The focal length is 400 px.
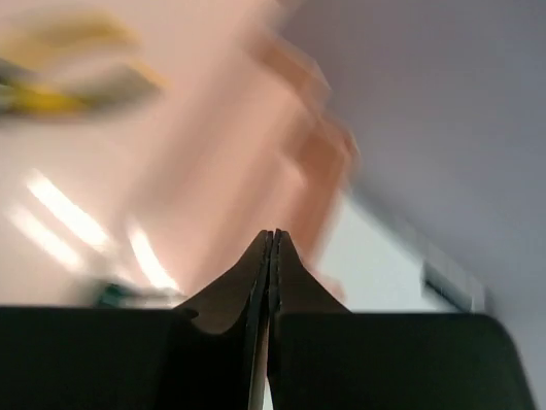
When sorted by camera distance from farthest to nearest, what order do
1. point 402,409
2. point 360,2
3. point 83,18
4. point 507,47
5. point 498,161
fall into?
point 498,161 → point 360,2 → point 507,47 → point 83,18 → point 402,409

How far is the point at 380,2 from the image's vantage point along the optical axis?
1.209 ft

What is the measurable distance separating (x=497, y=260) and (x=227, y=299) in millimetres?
563

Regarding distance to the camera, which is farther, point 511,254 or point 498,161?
point 511,254

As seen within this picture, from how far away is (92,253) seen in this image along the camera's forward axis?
0.984 feet

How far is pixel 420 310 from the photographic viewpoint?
0.611 m

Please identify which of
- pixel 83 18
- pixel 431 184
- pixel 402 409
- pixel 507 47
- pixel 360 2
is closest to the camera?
pixel 402 409

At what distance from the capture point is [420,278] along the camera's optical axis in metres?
0.630

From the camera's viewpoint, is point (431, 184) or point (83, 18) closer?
point (83, 18)

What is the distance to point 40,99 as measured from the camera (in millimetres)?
276

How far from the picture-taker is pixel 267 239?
13.5cm

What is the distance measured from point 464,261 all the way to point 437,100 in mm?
283

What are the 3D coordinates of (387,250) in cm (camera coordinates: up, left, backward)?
(-7.1, -17.8, -61.7)

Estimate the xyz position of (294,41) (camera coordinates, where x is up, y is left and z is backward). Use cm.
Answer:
(18.8, -2.5, -45.9)

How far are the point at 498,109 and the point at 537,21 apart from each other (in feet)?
0.303

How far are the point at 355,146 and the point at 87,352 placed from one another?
521 millimetres

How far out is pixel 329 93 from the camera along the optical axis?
0.487 metres

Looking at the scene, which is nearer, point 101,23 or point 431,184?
point 101,23

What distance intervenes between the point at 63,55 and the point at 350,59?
0.281m

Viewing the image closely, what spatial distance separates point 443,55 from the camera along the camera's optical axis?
14.68 inches

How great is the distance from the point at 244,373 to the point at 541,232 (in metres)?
0.515

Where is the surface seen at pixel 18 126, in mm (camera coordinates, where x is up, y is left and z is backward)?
(54, 173, -279)

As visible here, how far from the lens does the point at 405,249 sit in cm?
63.3
